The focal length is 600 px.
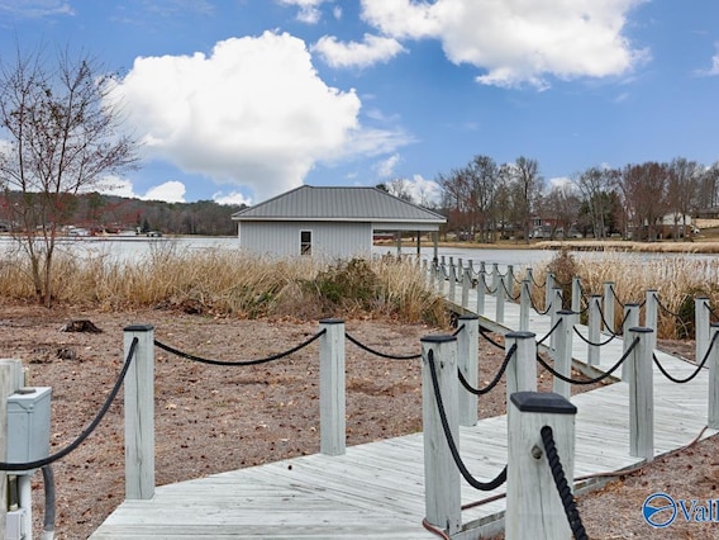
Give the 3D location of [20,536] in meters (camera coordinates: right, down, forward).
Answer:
(-1.30, 1.03, 2.34)

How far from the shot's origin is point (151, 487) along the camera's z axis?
143 inches

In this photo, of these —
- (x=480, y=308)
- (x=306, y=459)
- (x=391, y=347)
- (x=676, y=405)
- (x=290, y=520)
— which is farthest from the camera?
(x=480, y=308)

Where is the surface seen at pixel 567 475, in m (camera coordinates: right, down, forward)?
(0.62, 0.61, 1.78)

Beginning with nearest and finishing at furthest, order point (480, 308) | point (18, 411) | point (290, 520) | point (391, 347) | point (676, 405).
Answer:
point (18, 411)
point (290, 520)
point (676, 405)
point (391, 347)
point (480, 308)

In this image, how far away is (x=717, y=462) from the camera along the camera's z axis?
4.48 metres

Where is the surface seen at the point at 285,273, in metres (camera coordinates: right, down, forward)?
(-1.80, 0.08, 14.66)

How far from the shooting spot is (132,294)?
13388 millimetres

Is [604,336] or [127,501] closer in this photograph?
[127,501]

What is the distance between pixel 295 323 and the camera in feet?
37.9

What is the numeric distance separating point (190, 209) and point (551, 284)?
22.5 metres

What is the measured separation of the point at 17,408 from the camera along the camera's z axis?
2.28 m

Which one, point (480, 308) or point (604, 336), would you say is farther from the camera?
point (480, 308)

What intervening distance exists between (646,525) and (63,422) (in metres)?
4.81

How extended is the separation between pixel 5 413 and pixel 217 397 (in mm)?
4432

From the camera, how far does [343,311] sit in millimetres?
12475

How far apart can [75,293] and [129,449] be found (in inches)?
446

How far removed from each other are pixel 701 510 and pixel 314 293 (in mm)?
9761

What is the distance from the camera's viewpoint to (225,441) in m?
5.11

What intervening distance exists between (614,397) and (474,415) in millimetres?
1969

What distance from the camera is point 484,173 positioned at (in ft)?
216

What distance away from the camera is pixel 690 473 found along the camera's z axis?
14.0ft

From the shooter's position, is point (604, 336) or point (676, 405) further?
point (604, 336)
